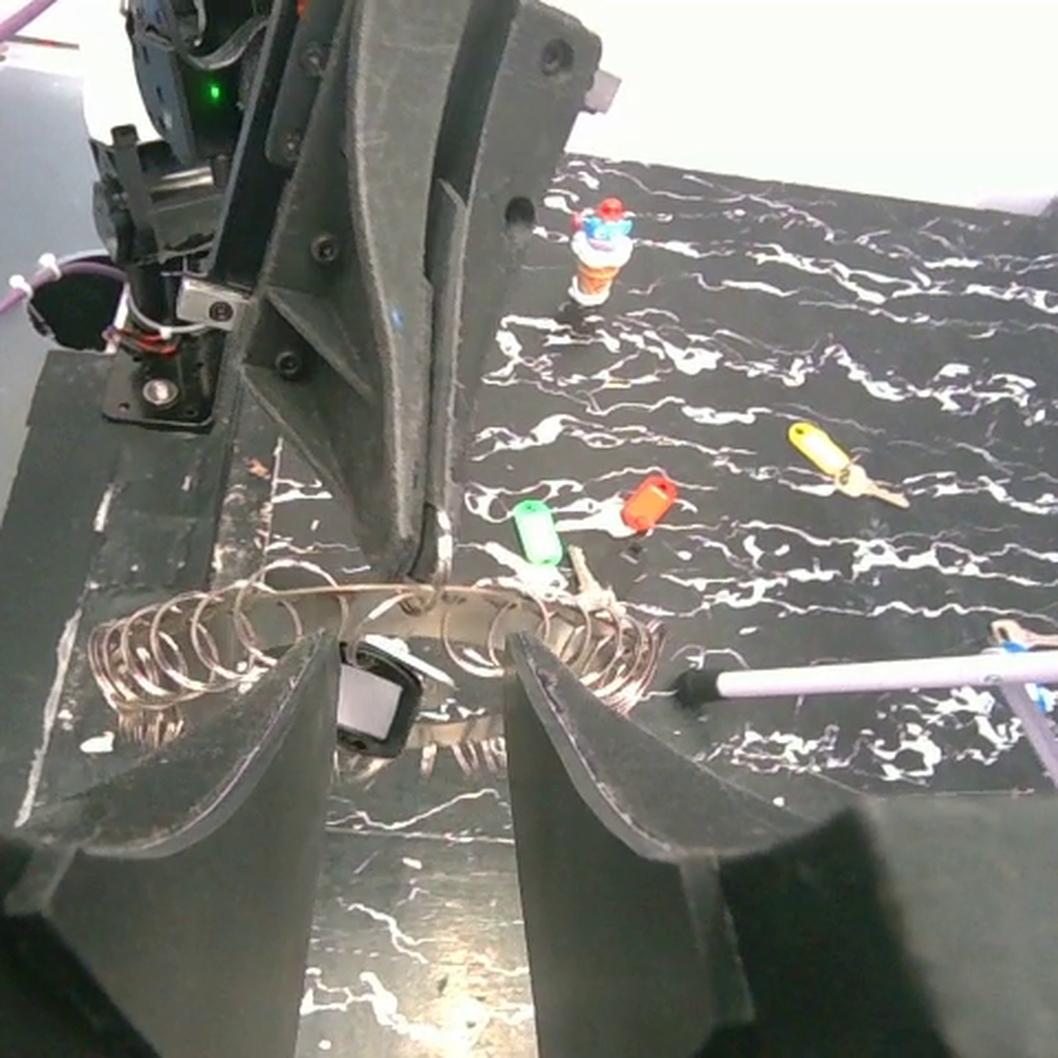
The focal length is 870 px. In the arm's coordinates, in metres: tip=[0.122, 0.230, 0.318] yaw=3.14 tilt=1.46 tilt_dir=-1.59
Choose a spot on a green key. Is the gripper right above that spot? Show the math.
Green key: pixel (543, 549)
Spot straight below the gripper: (329, 947)
Gap right in the image ~ 0.115 m
Gap up in the image ~ 0.222 m
Image right, in the arm's axes = (cos(yaw), sin(yaw)) = (cos(3.14), sin(3.14)) = (-1.000, 0.002)
Image up, in the arm's axes = (-sin(yaw), cos(yaw)) = (-0.002, -1.000)
Move = gap right * image right + gap up * image up = 0.115 * (-1.000, 0.002) + 0.222 * (-0.002, -1.000) = (-0.115, -0.222) m
Target = tip + move = (0.122, 0.230) + (-0.115, -0.222) = (0.007, 0.008) m
Distance to move = sqrt((-0.115)**2 + (-0.222)**2) = 0.250 m
Lined up (within 0.02 m)? 0.250 >= 0.02, so no
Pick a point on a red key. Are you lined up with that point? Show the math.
Red key: pixel (655, 497)
Spot straight below the gripper: (329, 947)
Gap right in the image ~ 0.193 m
Gap up in the image ~ 0.268 m
Image right, in the arm's axes = (cos(yaw), sin(yaw)) = (cos(3.14), sin(3.14)) = (-1.000, 0.002)
Image up, in the arm's axes = (-sin(yaw), cos(yaw)) = (-0.002, -1.000)
Move = gap right * image right + gap up * image up = 0.193 * (-1.000, 0.002) + 0.268 * (-0.002, -1.000) = (-0.194, -0.268) m
Target = tip + move = (0.122, 0.230) + (-0.194, -0.268) = (-0.072, -0.038) m
Distance to move = sqrt((-0.194)**2 + (-0.268)**2) = 0.331 m
Lined up (within 0.02 m)? 0.331 >= 0.02, so no
